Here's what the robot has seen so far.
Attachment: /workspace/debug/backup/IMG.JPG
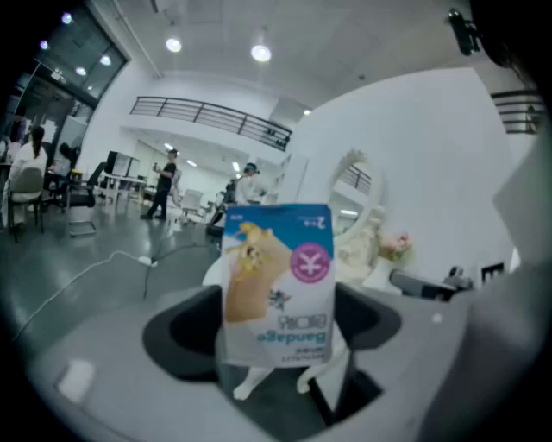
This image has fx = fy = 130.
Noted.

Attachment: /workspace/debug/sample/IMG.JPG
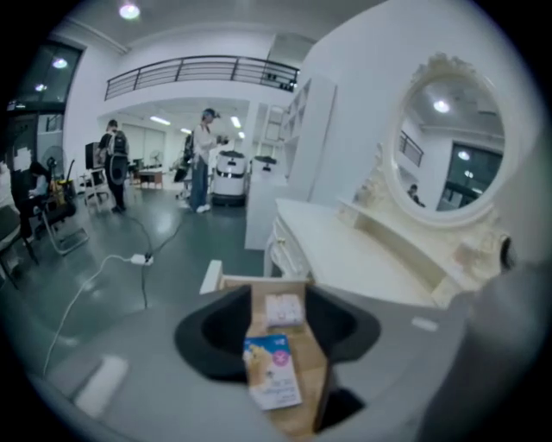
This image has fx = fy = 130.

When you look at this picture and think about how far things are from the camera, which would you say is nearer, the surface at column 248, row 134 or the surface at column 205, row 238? surface at column 205, row 238
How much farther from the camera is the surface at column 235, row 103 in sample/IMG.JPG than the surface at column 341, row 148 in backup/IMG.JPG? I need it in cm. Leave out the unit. 134
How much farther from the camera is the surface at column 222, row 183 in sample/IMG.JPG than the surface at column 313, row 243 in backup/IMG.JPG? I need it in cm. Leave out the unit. 210
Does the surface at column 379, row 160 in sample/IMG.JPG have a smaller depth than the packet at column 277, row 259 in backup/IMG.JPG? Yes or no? no
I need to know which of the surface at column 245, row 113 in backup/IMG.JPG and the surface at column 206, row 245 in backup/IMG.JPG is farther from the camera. surface at column 245, row 113 in backup/IMG.JPG
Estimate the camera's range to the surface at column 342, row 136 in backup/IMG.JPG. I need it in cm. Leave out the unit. 104
